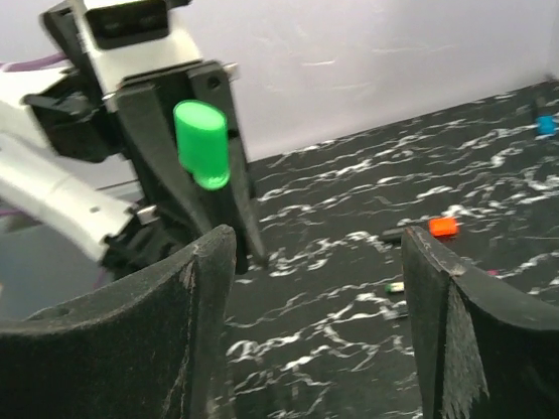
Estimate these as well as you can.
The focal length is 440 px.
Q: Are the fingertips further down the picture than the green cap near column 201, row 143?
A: yes
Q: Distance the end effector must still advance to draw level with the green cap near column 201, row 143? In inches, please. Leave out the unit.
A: 2.3
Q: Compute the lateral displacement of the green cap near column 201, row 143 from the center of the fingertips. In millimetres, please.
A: 53 left
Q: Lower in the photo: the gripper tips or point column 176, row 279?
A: point column 176, row 279
